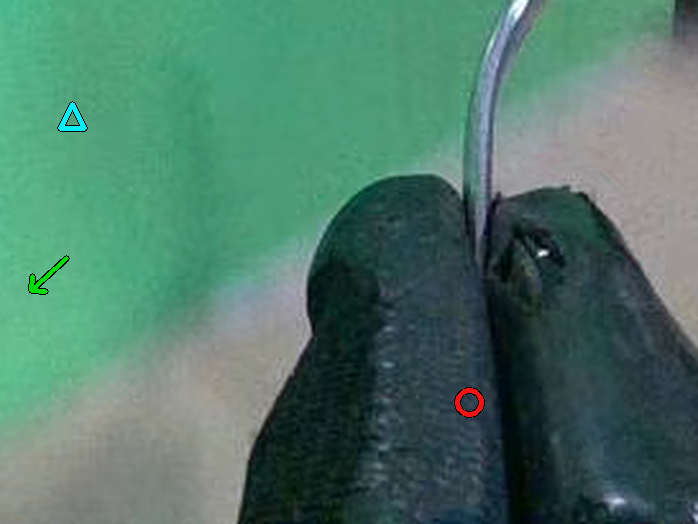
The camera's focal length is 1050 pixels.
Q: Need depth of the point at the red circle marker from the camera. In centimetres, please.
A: Its depth is about 6.6 cm.
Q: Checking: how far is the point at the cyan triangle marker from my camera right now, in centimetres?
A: The point at the cyan triangle marker sits about 26.0 cm away.
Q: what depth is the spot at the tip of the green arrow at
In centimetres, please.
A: Looks like 27.6 cm.
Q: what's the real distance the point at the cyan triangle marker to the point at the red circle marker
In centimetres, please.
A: Somewhere around 21.3 cm.
